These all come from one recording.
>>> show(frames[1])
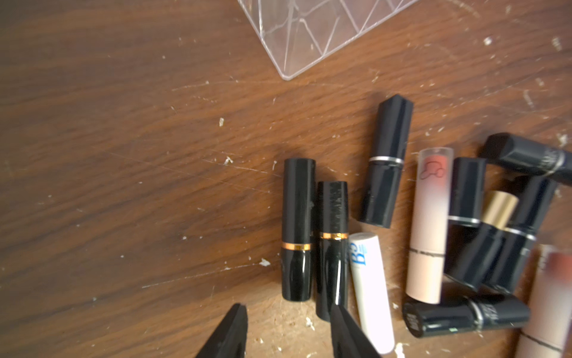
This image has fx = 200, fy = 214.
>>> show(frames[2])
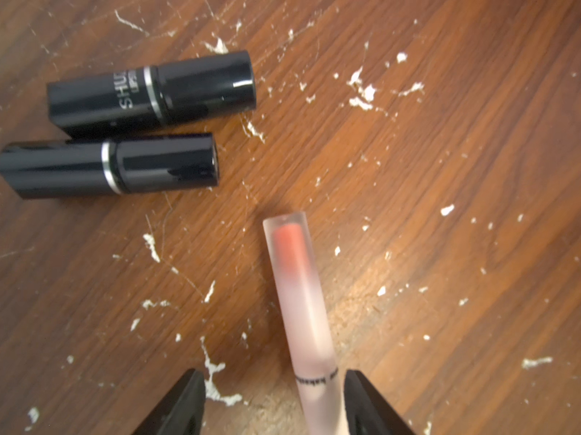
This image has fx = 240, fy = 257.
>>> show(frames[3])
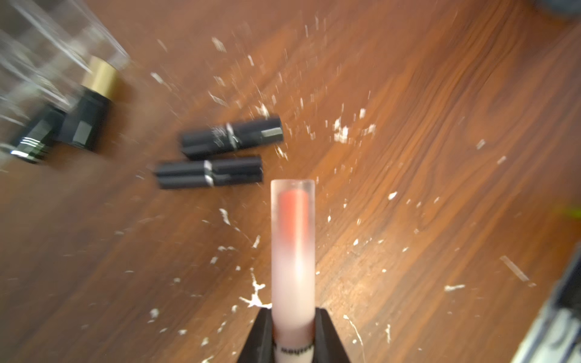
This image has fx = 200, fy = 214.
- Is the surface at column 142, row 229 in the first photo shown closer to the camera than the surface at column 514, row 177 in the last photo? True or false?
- true
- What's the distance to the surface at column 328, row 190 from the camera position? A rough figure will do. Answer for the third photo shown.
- 17 centimetres
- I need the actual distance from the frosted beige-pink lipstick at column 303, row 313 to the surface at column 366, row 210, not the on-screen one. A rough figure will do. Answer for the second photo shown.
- 6 centimetres
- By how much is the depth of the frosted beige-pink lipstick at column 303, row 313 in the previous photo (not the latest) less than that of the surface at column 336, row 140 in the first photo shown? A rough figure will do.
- 4 centimetres
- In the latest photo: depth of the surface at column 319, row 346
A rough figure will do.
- 7 centimetres
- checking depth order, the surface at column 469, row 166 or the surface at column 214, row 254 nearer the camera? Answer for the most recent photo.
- the surface at column 214, row 254
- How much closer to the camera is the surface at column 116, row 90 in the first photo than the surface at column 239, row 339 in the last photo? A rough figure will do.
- 3 centimetres
